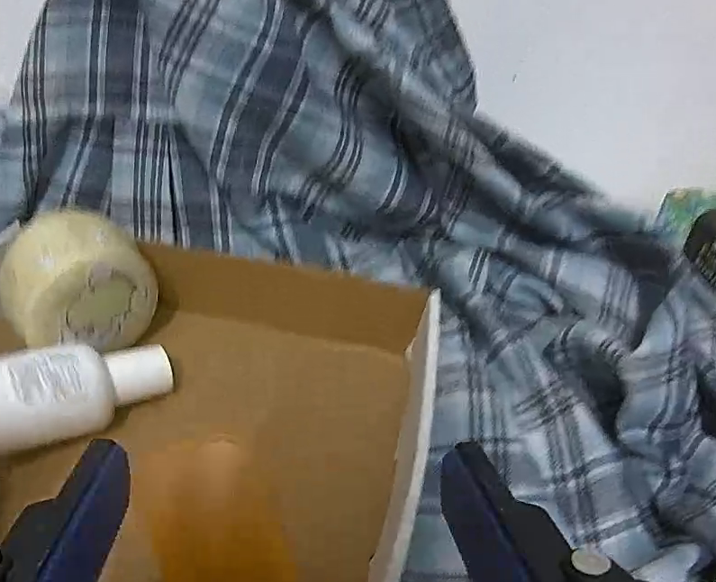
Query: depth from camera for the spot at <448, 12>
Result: 0.298 m
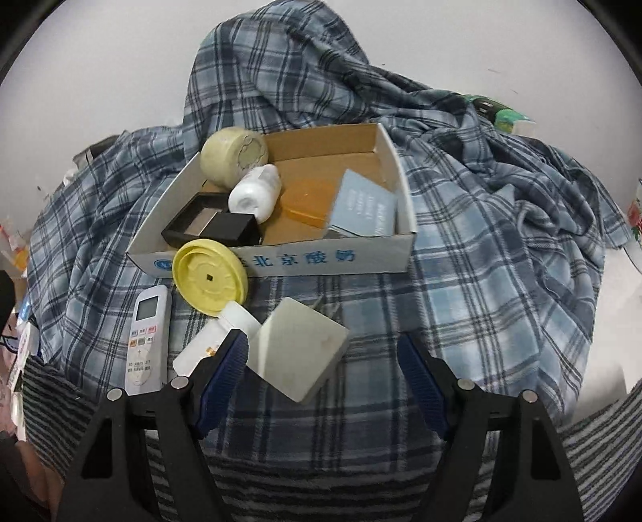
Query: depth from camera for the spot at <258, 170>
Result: 0.209 m
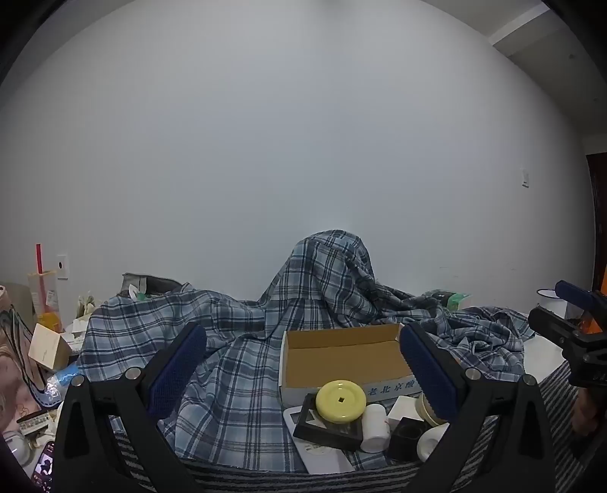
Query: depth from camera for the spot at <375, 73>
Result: 0.601 m
